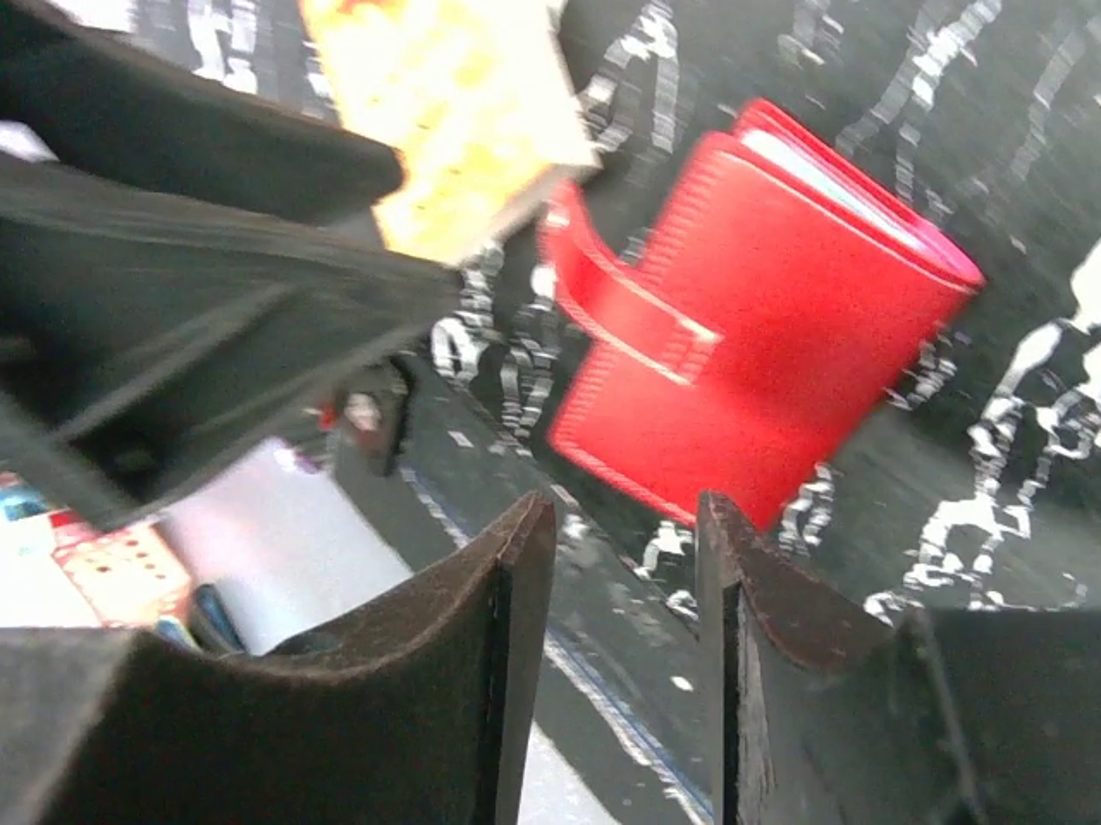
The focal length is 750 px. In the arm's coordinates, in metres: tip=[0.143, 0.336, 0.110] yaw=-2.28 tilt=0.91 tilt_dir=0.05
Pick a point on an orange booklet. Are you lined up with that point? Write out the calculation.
Orange booklet: pixel (442, 67)
Spot straight below the gripper: (801, 433)
Offset right in the picture ≈ -0.148 m
Offset up in the picture ≈ 0.108 m
Picture right, in the arm's axes = (cos(yaw), sin(yaw)) = (cos(-2.28), sin(-2.28)) = (-0.651, -0.759)
Picture up, in the arm's axes = (-sin(yaw), cos(yaw)) = (0.759, -0.651)
Move = offset right × picture right + offset up × picture up = -0.148 × (-0.651, -0.759) + 0.108 × (0.759, -0.651) = (0.178, 0.042) m
Target = tip + move = (0.143, 0.336) + (0.178, 0.042) = (0.321, 0.378) m
Distance to move = √(0.178² + 0.042²) = 0.183 m
Lined up (within 0.02 m)? 0.183 ≥ 0.02, so no
